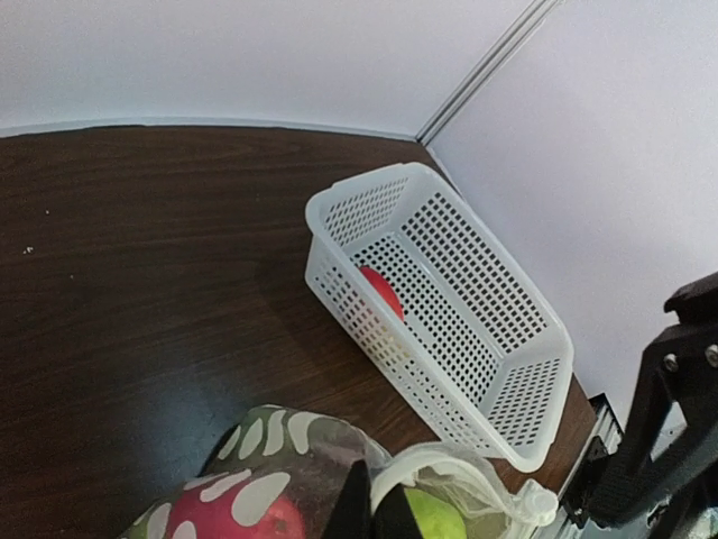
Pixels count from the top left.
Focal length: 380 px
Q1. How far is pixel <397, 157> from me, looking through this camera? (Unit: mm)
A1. The depth is 699 mm.

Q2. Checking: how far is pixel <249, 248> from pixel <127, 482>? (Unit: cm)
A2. About 27 cm apart.

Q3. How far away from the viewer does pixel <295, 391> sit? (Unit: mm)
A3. 344 mm.

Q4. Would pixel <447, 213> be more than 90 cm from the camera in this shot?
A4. nope

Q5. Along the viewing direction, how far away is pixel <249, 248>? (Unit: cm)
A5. Depth: 40 cm.

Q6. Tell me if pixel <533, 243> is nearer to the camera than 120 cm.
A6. yep

